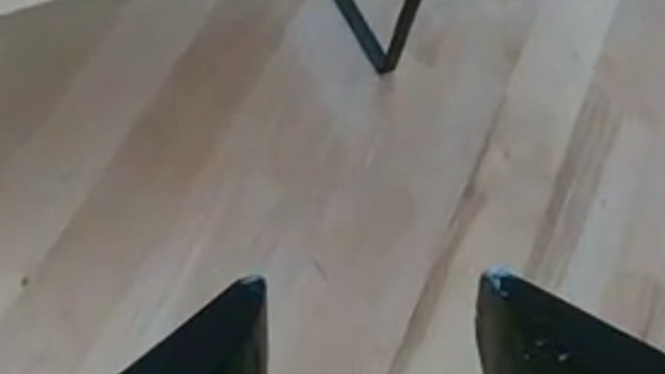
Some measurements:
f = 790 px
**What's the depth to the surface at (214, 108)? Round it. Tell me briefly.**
Estimated at 18 inches.

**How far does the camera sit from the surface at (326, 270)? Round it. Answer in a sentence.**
The camera is 17 inches from the surface at (326, 270).

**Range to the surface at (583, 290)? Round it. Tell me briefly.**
Looks like 18 inches.

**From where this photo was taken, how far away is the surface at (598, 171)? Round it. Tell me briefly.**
About 19 inches from the camera.

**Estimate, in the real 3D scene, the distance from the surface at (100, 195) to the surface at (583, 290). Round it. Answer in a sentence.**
I get 11 inches.

